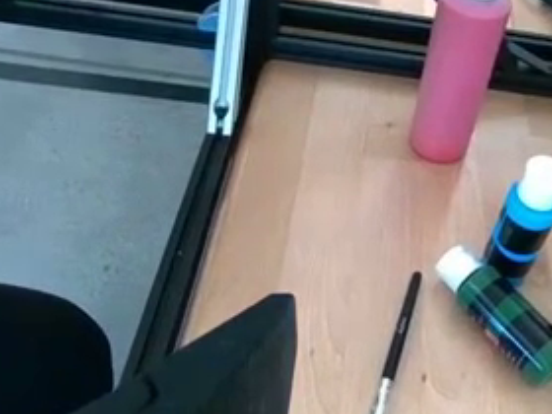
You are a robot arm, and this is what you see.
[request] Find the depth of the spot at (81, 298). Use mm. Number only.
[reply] 1409
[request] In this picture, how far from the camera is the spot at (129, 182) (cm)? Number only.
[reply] 162.4
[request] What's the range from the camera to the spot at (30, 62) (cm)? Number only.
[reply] 192.9
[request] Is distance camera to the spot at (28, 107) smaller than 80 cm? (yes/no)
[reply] no
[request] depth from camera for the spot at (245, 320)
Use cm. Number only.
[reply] 9.6
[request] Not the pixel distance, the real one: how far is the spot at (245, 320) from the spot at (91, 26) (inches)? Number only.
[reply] 22.1
